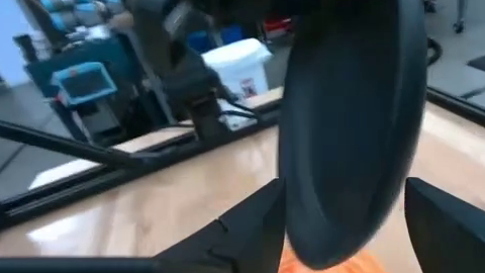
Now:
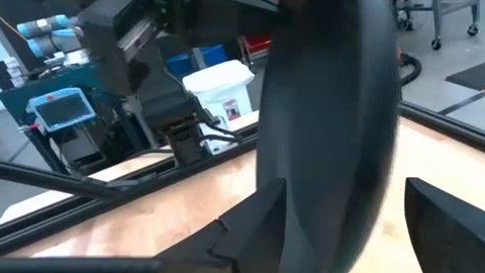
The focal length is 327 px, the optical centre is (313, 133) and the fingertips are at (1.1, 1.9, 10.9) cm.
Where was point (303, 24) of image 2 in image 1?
[332, 10]
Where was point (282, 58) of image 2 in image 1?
[308, 43]
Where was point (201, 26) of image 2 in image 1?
[235, 8]
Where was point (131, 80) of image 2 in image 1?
[172, 59]
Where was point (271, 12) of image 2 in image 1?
out of view
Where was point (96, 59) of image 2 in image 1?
[118, 35]
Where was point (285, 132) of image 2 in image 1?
[308, 118]
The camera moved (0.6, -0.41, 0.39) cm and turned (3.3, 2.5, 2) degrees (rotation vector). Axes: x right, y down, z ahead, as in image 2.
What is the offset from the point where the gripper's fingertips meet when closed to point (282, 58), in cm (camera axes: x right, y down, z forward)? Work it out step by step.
In image 1: (308, 43)
Lens distortion: small
Without the rotation = (308, 43) rotated by (-3.3, -2.5, -2) degrees = (291, 63)
Disparity in x = 291 - 282 = 9 px, too small to triangulate
Depth ≈ 24.8 cm
Right of the camera = (x - centre x) × depth / focal length = (282 - 313) × 24.8 / 327 = -2.4 cm
Down from the camera = (y - centre y) × depth / focal length = (58 - 133) × 24.8 / 327 = -5.7 cm
From the fingertips = (right, down, depth) - fingertips = (-2.4, -5.7, 24.8) - (1.1, 1.9, 10.9) = (-3.5, -7.6, 13.9) cm
Is that point where the fingertips would close? no
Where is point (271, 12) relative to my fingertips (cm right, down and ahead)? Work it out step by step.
In image 1: out of view, so can't triangulate
Depth ≈ 23.6 cm
Right of the camera = (x - centre x) × depth / focal length = (271 - 313) × 23.6 / 327 = -3.0 cm
Down from the camera = (y - centre y) × depth / focal length = (12 - 133) × 23.6 / 327 = -8.7 cm
From the fingertips = (right, down, depth) - fingertips = (-3.0, -8.7, 23.6) - (1.1, 1.9, 10.9) = (-4.1, -10.6, 12.7) cm
Is that point where the fingertips would close? no
